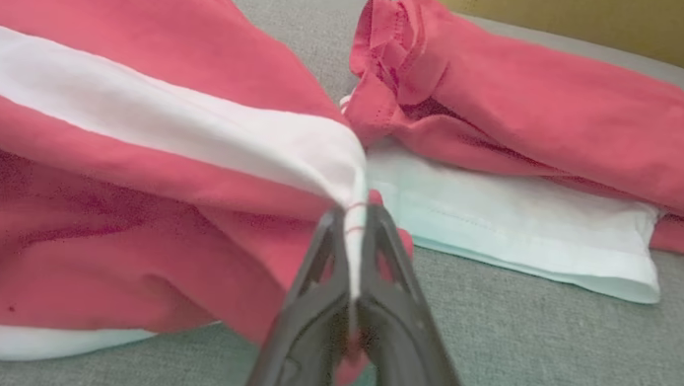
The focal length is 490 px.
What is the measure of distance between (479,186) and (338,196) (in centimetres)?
11.8

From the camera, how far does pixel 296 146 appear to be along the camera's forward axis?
11.4 centimetres

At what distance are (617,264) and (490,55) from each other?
117 mm

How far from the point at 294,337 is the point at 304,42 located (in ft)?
0.788

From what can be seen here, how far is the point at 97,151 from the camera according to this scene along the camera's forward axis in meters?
0.121

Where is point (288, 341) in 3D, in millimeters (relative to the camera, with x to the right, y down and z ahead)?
(-8, 22, 72)

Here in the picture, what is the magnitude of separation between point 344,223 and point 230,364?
0.081 metres

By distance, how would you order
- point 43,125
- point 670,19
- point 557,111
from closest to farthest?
point 43,125 < point 557,111 < point 670,19

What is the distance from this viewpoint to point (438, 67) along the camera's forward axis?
0.191 metres

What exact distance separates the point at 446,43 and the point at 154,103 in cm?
12.6

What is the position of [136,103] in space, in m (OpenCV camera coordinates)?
(-0.052, -0.023, 0.123)

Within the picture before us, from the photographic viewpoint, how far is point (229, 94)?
0.133 meters

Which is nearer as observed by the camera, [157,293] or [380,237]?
[380,237]

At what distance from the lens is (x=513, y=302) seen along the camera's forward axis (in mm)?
183

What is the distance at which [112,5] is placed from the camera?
0.161 metres

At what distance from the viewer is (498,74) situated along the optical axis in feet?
0.725

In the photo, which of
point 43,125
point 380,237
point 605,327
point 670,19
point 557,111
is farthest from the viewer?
point 670,19

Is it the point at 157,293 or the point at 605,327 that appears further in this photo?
the point at 605,327

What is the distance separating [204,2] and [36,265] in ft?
0.307

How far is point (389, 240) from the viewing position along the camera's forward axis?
0.091 meters

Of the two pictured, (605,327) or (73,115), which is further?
(605,327)

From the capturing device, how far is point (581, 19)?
495 millimetres

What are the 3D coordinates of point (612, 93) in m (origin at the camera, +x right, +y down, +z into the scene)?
(0.141, -0.052, 0.248)
